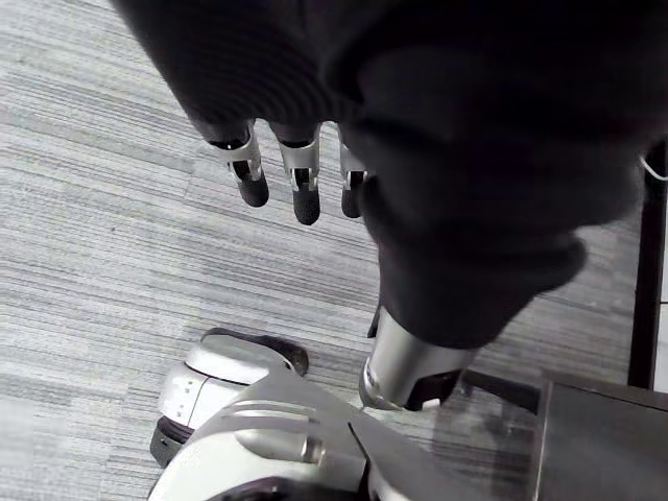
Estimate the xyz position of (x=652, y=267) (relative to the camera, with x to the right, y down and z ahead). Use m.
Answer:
(0.744, 0.011, 0.756)

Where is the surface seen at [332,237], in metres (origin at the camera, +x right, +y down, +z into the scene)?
(-0.016, -0.049, 0.622)

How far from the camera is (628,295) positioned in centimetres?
74.6

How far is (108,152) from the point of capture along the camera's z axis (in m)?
0.556

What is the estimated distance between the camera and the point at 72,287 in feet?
1.755

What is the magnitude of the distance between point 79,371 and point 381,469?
0.610 metres

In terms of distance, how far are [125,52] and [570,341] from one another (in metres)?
1.055

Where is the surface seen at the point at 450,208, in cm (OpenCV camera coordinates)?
(2.4, -1.2, 6.9)

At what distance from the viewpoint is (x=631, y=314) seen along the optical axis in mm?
745

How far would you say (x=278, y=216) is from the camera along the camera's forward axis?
0.605m

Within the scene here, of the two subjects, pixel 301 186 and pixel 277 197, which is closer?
pixel 301 186

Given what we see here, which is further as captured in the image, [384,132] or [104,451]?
[104,451]

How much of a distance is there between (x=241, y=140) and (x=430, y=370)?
114mm

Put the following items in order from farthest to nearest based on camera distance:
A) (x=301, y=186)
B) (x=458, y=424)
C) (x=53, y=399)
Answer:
(x=458, y=424) > (x=53, y=399) > (x=301, y=186)

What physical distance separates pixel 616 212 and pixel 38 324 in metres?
0.721

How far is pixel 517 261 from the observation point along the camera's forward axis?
0.244ft

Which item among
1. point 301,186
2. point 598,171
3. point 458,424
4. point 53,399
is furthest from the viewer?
point 458,424

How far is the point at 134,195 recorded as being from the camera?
1.838 feet

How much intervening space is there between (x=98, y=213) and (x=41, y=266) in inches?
4.80

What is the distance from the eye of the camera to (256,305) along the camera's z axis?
588 mm

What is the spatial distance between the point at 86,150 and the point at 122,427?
1.544 ft

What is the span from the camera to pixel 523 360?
2.246 feet

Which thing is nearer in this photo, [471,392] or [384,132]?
[384,132]
